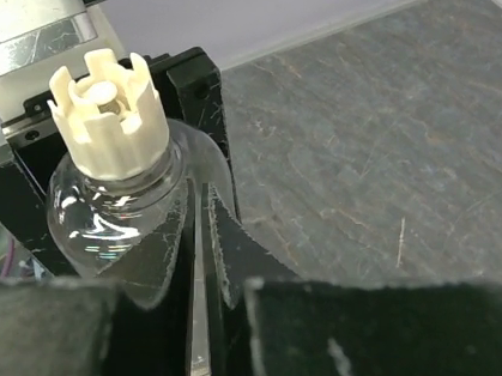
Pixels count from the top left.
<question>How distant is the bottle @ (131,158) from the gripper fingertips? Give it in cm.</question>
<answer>2.7</answer>
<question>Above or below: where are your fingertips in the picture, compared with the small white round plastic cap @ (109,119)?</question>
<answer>below</answer>
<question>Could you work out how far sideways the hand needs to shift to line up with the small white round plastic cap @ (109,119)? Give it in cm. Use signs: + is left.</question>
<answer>+2.4</answer>
